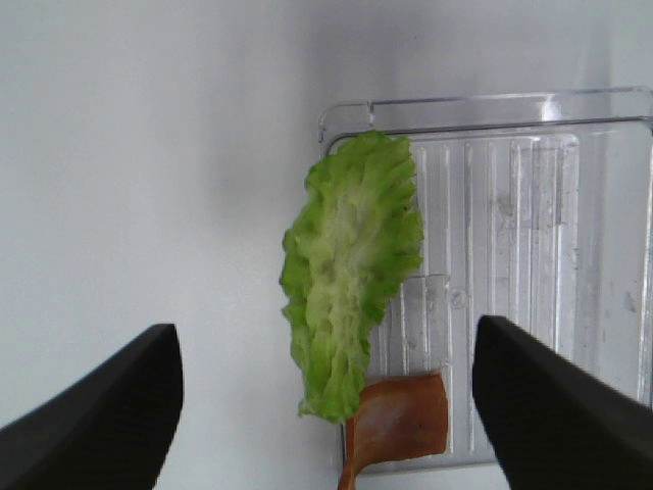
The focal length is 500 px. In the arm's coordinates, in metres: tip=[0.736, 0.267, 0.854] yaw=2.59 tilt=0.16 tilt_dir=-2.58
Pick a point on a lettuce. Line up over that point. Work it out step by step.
Lettuce: pixel (352, 242)
Spot straight below the gripper: (312, 295)
Error right in the picture ≈ 0.019 m
Error up in the picture ≈ 0.007 m
Picture right, in the arm's axes = (cos(yaw), sin(yaw)) = (cos(2.59), sin(2.59)) = (-0.852, 0.524)
Picture up, in the arm's axes = (-sin(yaw), cos(yaw)) = (-0.524, -0.852)
Move = error right × picture right + error up × picture up = 0.019 × (-0.852, 0.524) + 0.007 × (-0.524, -0.852) = (-0.020, 0.004) m
Target = tip + move = (0.736, 0.267) + (-0.020, 0.004) = (0.716, 0.271) m
Length of the move = √((-0.020)² + 0.004²) = 0.02040 m
Lined up before moving (within 0.02 m)? 0.02040 ≥ 0.02, so no
